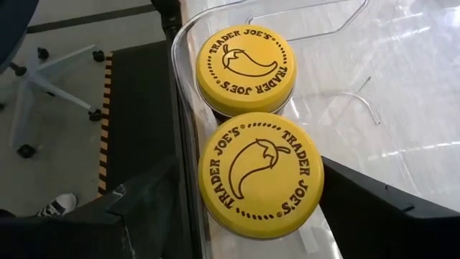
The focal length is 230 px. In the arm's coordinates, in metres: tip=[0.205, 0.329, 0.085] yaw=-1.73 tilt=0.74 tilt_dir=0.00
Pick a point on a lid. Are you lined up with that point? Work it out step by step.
Lid: pixel (261, 177)
Going straight down, the gripper lands at: (250, 168)
Gap right in the image ≈ 0.004 m
Gap up in the image ≈ -0.008 m
Image right, in the arm's axes = (cos(yaw), sin(yaw)) = (cos(-1.73), sin(-1.73)) = (-0.159, -0.987)
Image up, in the arm's axes = (-sin(yaw), cos(yaw)) = (0.987, -0.159)
Move = gap right * image right + gap up * image up = 0.004 * (-0.159, -0.987) + (-0.008) * (0.987, -0.159) = (-0.009, -0.003) m
Target = tip + move = (0.205, 0.329) + (-0.009, -0.003) = (0.196, 0.326) m
Distance to move = sqrt((-0.009)^2 + (-0.003)^2) = 0.009 m
Lined up (within 0.02 m)? 0.009 < 0.02, so yes
